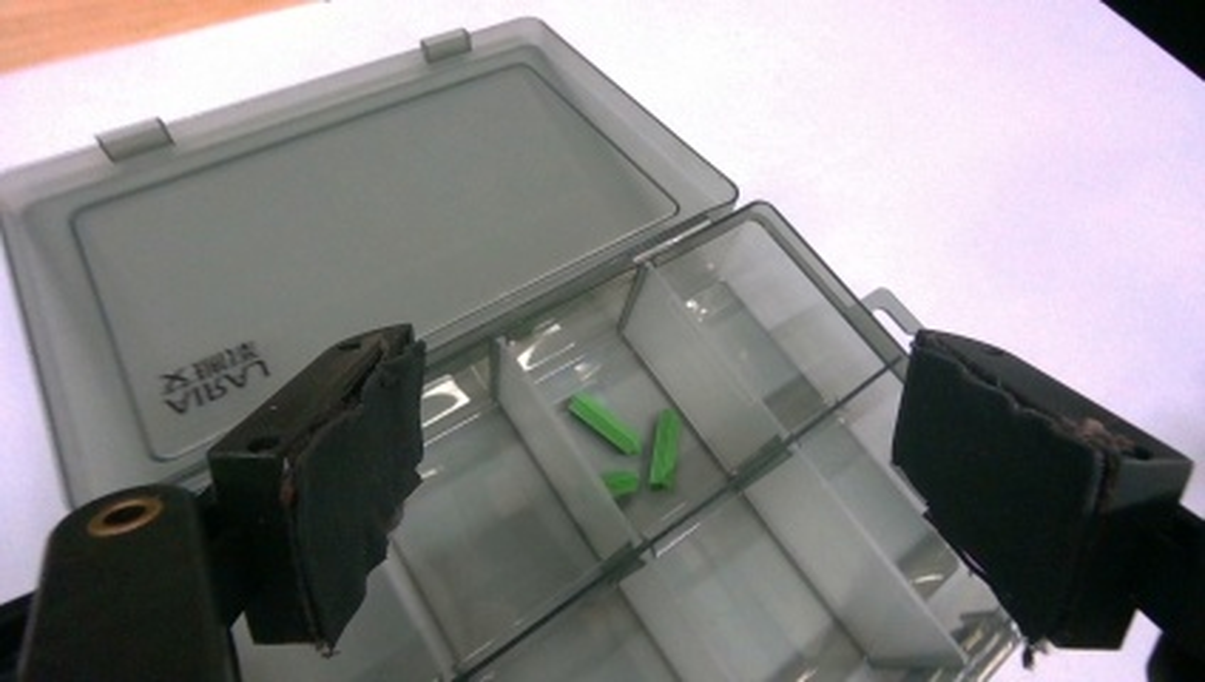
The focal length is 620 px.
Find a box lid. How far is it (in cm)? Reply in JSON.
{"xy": [404, 191], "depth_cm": 22.0}
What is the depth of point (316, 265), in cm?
20.1
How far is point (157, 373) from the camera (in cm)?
16.9
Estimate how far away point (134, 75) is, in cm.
23.3
